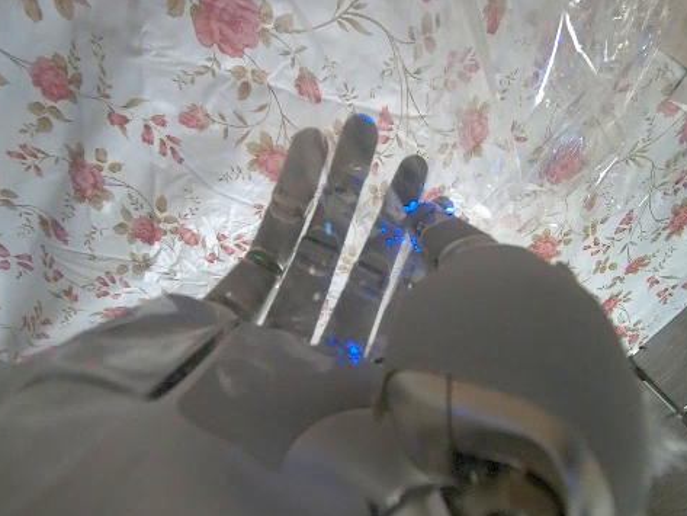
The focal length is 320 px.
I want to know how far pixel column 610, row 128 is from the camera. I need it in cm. 56.4 cm, roughly.
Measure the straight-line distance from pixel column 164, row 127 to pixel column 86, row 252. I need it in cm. About 25.8 cm apart.
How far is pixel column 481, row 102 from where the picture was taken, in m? It's roughly 0.513 m from the lens.
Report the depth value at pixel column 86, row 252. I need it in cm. Pixel column 86, row 252 sits about 58.1 cm away.
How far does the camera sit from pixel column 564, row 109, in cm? The depth is 53.5 cm.
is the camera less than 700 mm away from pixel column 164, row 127 yes
